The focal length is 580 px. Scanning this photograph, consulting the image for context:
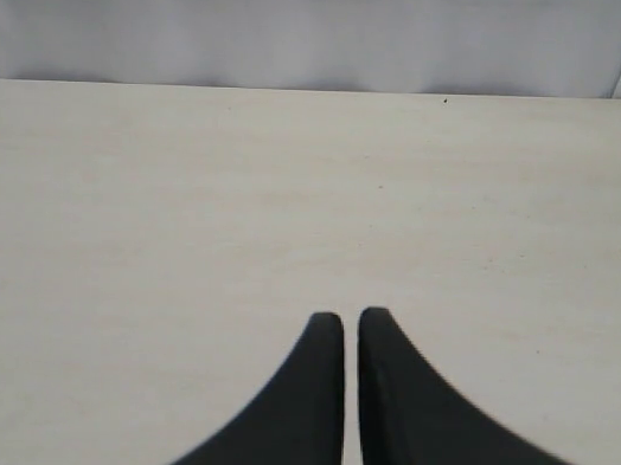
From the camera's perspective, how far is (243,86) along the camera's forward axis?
0.694 m

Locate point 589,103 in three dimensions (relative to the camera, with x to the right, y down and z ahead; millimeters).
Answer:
(316, -147, 655)

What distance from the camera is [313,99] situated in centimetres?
67.3

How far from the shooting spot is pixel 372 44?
620 millimetres

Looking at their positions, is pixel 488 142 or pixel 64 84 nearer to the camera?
pixel 488 142

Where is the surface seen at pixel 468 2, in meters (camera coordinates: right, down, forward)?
(0.157, -0.229, 0.574)

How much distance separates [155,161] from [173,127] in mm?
75

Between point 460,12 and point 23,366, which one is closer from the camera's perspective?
point 23,366

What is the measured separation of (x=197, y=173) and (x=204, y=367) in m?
0.235

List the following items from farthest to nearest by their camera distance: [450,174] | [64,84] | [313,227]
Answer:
[64,84] → [450,174] → [313,227]

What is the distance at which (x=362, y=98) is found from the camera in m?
0.676

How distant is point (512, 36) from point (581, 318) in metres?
0.329

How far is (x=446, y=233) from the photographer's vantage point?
1.522ft

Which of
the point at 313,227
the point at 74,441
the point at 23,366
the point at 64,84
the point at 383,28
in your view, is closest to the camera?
the point at 74,441

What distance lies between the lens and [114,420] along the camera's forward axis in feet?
1.064

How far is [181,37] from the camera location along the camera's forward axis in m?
0.676

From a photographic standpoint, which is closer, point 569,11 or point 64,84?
point 569,11

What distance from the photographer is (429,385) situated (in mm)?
90

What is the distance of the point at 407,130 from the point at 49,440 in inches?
17.15

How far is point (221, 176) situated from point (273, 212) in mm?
77

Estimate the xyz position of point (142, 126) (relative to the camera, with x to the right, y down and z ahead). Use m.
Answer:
(-0.177, -0.113, 0.622)

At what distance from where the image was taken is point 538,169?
0.540 m

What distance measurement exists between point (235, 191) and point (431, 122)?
0.784 ft
